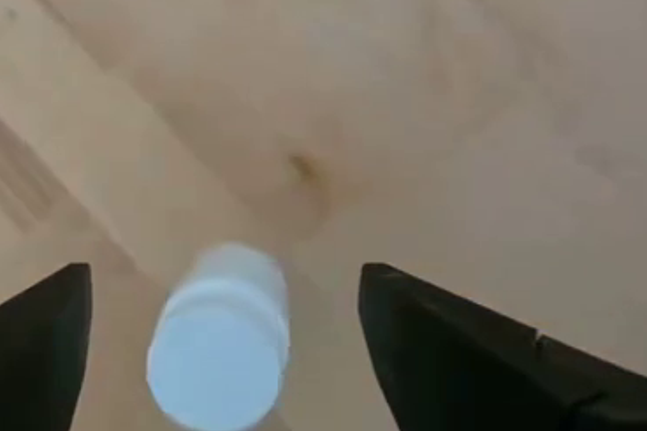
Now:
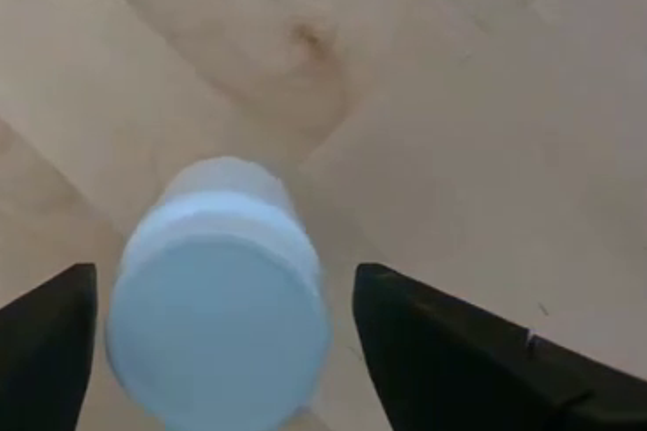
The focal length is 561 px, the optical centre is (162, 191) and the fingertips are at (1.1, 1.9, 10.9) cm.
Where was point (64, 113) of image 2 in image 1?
[126, 205]
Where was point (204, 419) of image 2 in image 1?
[208, 420]
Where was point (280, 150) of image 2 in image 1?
[278, 240]
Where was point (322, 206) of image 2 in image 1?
[307, 283]
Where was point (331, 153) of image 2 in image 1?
[315, 245]
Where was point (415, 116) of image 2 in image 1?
[378, 223]
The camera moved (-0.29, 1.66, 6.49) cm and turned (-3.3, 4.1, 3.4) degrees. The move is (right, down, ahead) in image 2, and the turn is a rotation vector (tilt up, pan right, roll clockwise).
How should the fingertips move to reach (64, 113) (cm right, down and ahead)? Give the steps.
Same point in image 1: (126, 205)
Lens distortion: small
With the camera's turn undone = (126, 205) rotated by (3.3, -4.1, -3.4) degrees = (85, 176)
Parallax in y = 176 - 113 = 63 px
Pixels from centre = 176 - 191 = -15 px
Depth = (focal length × move down - pixels from centre × move ahead) / parallax = (561 × 1.66 - (-15) × 6.49) / 63 = (931.26 - (-97.35)) / 63 = 1028.61 / 63 = 16.3 cm
Right of the camera = (x - centre x) × depth / focal length = (64 - 162) × 16.3 / 561 = -2.8 cm
Down from the camera = (y - centre y) × depth / focal length = (113 - 191) × 16.3 / 561 = -2.3 cm
From the fingertips = (right, down, depth) - fingertips = (-2.8, -2.3, 16.3) - (1.1, 1.9, 10.9) = (-3.9, -4.2, 5.4) cm
Between the fingers? no
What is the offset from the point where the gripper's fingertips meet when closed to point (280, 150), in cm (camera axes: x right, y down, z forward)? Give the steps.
Same point in image 1: (278, 240)
Lens distortion: small
With the camera's turn undone = (278, 240) rotated by (3.3, -4.1, -3.4) degrees = (238, 202)
Parallax in y = 202 - 150 = 52 px
Pixels from centre = 202 - 191 = 11 px
Depth = (focal length × move down - pixels from centre × move ahead) / parallax = (561 × 1.66 - 11 × 6.49) / 52 = (931.26 - 71.39) / 52 = 859.87 / 52 = 16.5 cm
Right of the camera = (x - centre x) × depth / focal length = (280 - 162) × 16.5 / 561 = 3.5 cm
Down from the camera = (y - centre y) × depth / focal length = (150 - 191) × 16.5 / 561 = -1.2 cm
From the fingertips = (right, down, depth) - fingertips = (3.5, -1.2, 16.5) - (1.1, 1.9, 10.9) = (2.4, -3.1, 5.6) cm
Between the fingers? no
